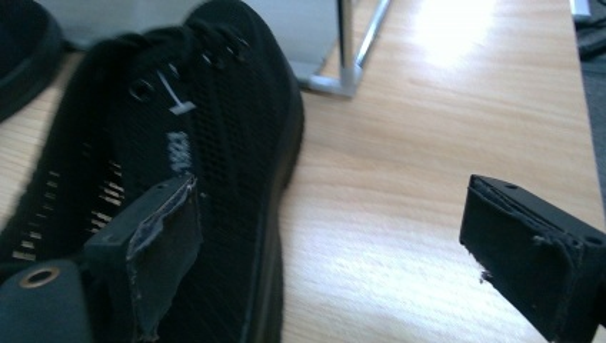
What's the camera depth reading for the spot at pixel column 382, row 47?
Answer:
About 27.0 centimetres.
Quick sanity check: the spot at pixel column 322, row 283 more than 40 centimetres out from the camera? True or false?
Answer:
False.
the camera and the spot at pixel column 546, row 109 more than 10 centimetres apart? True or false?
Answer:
True.
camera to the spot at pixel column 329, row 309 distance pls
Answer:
About 15.9 centimetres.
